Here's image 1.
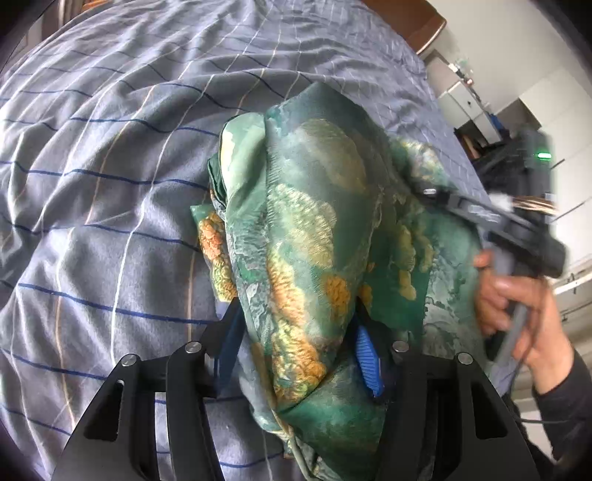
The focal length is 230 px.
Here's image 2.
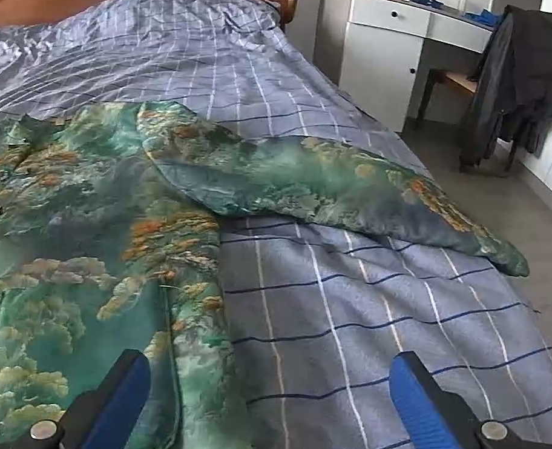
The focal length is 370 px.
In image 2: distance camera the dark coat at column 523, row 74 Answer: 141.1 centimeters
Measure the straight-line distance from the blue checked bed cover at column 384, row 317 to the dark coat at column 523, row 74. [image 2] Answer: 177.1 centimeters
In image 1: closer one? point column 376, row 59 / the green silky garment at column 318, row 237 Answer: The green silky garment at column 318, row 237
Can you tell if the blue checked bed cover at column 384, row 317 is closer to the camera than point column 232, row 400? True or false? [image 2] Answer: False
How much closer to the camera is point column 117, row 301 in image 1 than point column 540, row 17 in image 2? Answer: 117.2 centimeters
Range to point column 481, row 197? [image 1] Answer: 54.4 centimeters
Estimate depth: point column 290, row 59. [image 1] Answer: 29.3 centimeters
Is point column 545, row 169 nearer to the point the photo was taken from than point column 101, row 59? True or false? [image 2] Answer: False
